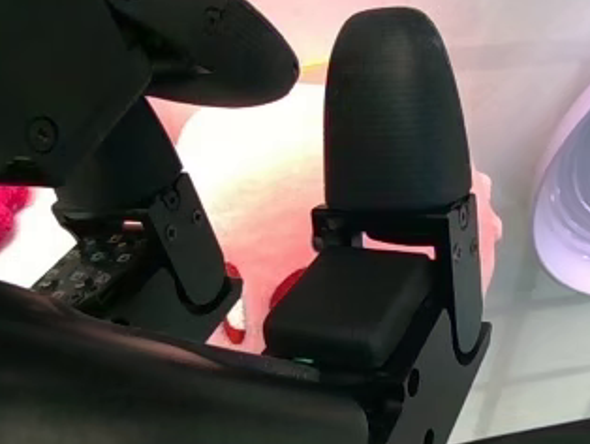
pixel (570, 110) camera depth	299 mm
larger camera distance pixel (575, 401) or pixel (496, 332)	pixel (575, 401)
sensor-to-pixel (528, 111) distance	308 mm
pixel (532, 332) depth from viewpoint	437 mm
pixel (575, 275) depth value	351 mm
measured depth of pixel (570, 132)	288 mm
